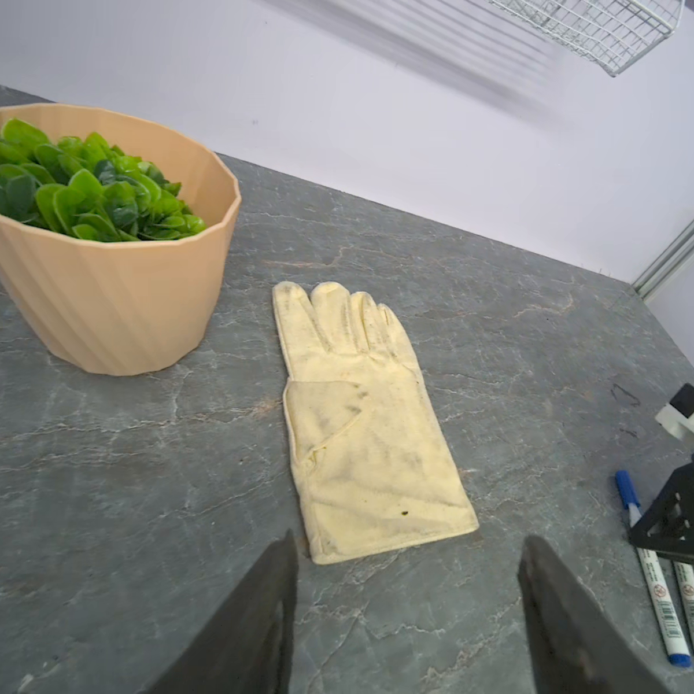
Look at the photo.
Prompt: When the blue pen cap at (624, 485) is dragged toward the photo's centre, which side of it trails, left or right?
Response: Right

Prompt: Would lifting the white pen at (652, 567) straight up in the picture leave it on the right side of the image?
Response: Yes

Prompt: To push the blue pen cap at (624, 485) off the nearer of the photo's left and right edges, which side of it do I poke, right or left?
Response: Left

